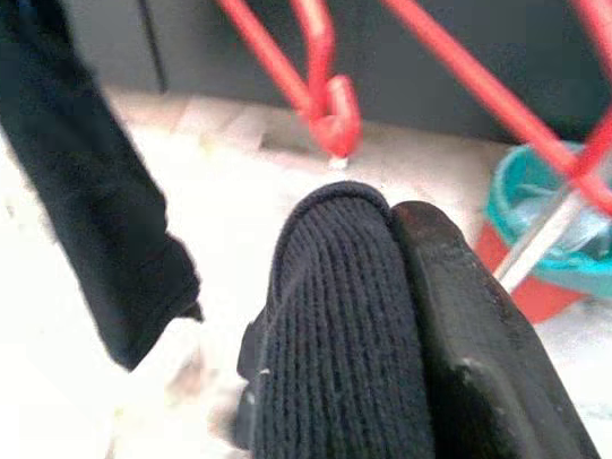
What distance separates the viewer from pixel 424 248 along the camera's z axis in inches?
2.88

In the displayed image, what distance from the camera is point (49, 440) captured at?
725mm

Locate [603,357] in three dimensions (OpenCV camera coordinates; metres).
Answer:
(0.521, 0.225, 0.793)

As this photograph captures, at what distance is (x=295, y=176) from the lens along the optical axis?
1020 mm

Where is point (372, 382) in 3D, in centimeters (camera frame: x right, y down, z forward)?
(0.8, 1.9, 5.5)

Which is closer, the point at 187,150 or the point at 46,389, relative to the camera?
the point at 46,389

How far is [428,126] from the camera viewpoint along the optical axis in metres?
0.783

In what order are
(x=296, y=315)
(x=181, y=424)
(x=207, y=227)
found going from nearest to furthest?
(x=296, y=315) < (x=181, y=424) < (x=207, y=227)

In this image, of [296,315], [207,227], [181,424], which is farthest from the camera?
[207,227]

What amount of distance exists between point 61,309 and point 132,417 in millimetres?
258

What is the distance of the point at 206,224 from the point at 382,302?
35.89 inches

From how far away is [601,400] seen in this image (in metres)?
0.750

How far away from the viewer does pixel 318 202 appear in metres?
0.078

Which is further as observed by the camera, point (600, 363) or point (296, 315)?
point (600, 363)

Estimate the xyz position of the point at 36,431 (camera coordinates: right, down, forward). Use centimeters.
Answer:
(-43.3, 32.5, 73.4)

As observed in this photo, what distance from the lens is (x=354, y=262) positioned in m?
0.065

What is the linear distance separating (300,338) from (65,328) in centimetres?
89.9

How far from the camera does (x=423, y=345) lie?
0.061 m

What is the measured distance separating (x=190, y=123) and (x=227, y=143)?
12.0 cm

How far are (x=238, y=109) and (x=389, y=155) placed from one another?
1.308 feet

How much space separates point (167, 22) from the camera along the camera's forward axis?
0.750m

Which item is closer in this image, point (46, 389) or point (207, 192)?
point (46, 389)

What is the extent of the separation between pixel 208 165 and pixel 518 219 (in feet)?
2.180
